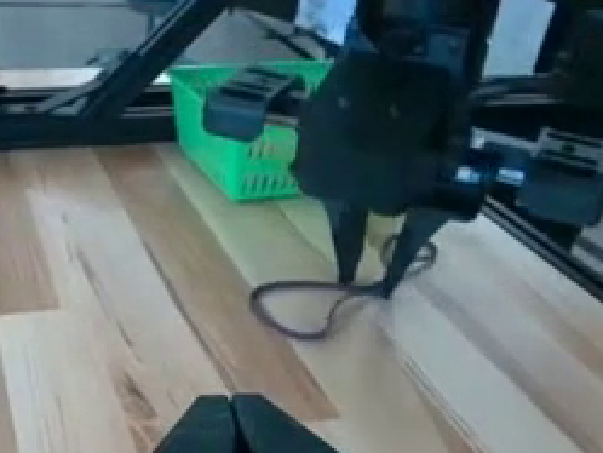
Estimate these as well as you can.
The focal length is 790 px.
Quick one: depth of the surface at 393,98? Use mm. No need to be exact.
324 mm
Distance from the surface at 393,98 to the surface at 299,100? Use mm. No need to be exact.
72 mm
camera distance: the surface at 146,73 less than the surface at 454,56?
no
